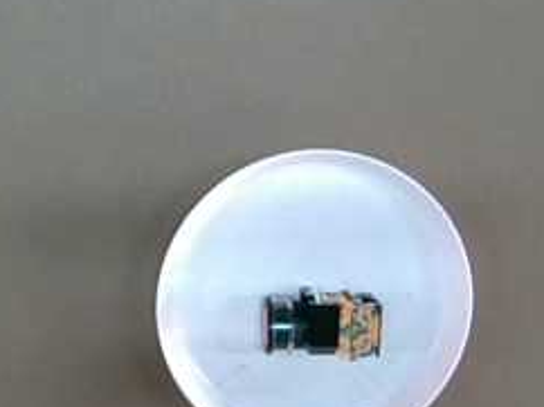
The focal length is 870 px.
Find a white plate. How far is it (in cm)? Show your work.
Pixel: (329, 219)
Edge pixels: (158, 303), (473, 303)
Span in the image = 473 - 158 = 315 px
Actual span ≈ 18.4 cm
Distance = focal length * actual span / span in the image = 870 * 18.4 / 315 = 50.8 cm
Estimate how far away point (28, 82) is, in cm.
48.8
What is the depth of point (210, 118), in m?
0.50
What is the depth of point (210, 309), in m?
0.52
